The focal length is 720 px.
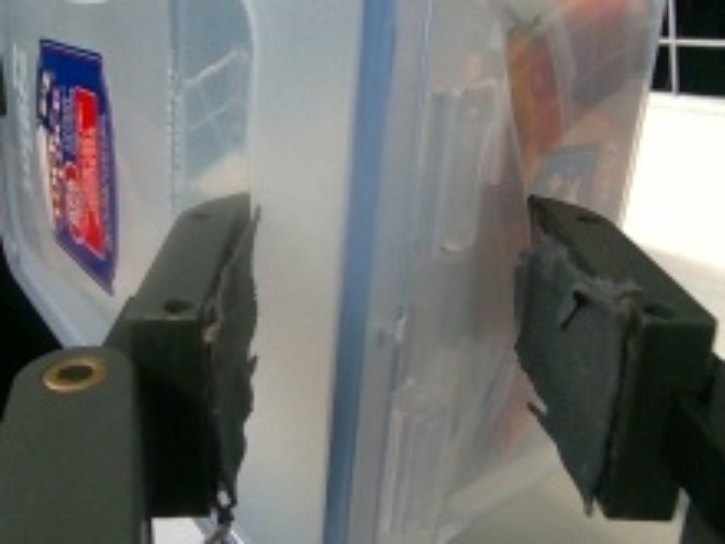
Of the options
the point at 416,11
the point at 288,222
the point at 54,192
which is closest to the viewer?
the point at 416,11

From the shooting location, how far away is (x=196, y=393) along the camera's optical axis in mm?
73

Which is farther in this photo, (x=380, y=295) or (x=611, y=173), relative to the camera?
(x=611, y=173)

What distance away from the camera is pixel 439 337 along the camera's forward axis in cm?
10.0

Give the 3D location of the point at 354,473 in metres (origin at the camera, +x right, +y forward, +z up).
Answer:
(-0.001, 0.095, -0.026)

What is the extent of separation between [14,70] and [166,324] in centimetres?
19.3

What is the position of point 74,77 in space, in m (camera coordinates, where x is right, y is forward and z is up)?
(-0.079, 0.188, 0.053)

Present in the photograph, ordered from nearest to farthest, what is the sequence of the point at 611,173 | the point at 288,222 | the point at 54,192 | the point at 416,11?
the point at 416,11
the point at 288,222
the point at 611,173
the point at 54,192

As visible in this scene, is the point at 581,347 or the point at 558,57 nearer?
the point at 581,347

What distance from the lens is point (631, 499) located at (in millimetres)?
83

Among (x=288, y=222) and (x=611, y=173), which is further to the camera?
(x=611, y=173)

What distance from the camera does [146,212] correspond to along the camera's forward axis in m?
0.167

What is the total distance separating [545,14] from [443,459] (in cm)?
7.0

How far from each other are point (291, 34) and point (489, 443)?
81mm

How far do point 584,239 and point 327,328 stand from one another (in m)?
0.035

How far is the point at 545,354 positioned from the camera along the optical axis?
9.7 centimetres

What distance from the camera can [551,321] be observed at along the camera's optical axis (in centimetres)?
9.5

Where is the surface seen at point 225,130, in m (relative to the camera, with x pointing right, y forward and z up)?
(-0.024, 0.122, 0.025)

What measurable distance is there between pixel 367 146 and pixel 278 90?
0.069 feet

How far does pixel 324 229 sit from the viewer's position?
0.312 feet

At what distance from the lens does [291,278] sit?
103mm

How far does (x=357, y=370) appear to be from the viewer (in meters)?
0.091

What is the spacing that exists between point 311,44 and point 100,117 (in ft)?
0.363
